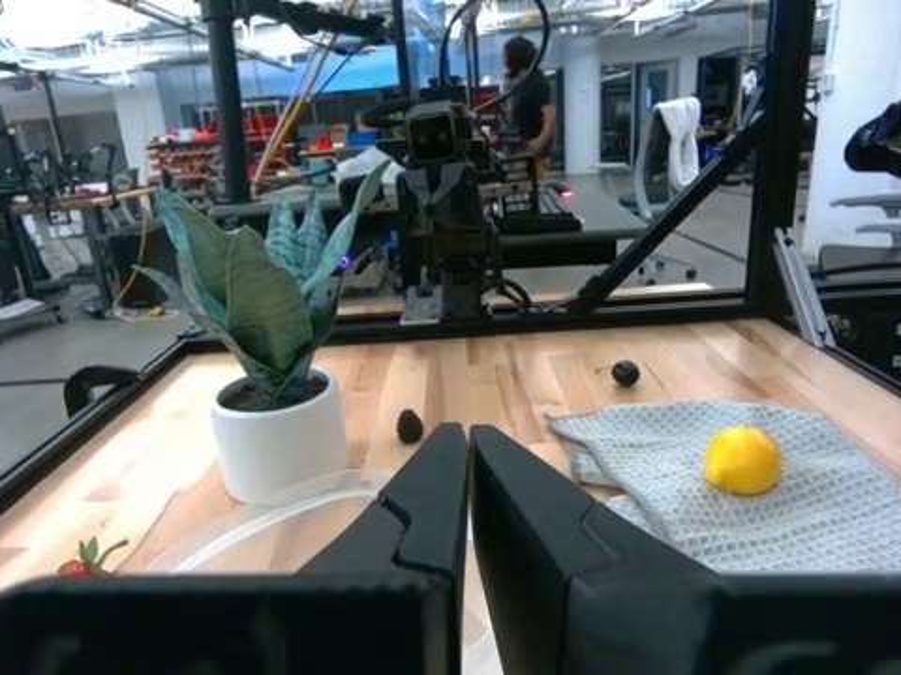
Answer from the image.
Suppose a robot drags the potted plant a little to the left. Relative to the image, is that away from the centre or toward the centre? away from the centre
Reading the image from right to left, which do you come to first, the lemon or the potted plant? the lemon
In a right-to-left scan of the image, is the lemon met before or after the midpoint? before
